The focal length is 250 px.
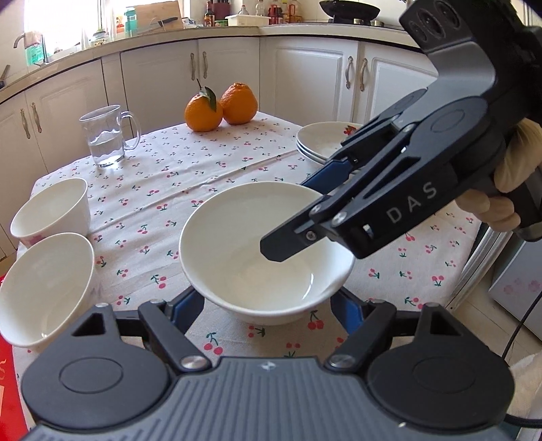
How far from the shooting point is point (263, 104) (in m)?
1.38

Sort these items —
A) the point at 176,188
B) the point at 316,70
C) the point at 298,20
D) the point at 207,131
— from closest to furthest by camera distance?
the point at 176,188, the point at 207,131, the point at 316,70, the point at 298,20

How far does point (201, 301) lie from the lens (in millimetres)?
130

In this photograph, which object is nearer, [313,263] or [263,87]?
[313,263]

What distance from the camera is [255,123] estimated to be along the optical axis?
1.722 feet

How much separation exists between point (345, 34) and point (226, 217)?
0.99 meters

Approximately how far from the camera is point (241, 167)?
35.9 centimetres

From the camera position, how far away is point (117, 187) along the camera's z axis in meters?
0.32

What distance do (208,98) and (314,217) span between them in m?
0.42

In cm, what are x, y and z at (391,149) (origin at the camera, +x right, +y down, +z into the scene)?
(5.4, -3.5, 9.8)

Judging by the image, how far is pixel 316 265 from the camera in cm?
16.4

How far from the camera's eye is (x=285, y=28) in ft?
3.03

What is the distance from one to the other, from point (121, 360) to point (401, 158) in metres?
0.12

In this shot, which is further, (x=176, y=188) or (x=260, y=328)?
(x=176, y=188)

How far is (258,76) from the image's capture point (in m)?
1.27

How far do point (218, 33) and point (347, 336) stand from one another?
132.2 centimetres

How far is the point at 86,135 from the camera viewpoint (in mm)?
324

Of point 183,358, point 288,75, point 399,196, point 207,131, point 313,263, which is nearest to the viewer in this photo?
point 183,358

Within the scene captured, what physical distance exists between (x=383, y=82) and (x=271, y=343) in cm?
99.3

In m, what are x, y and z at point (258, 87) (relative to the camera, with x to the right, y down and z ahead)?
(-0.057, -0.824, 1.317)

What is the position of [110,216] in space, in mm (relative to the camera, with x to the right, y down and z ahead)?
(-195, -14, 268)

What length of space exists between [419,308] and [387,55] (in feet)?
3.10

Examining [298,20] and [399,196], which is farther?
[298,20]
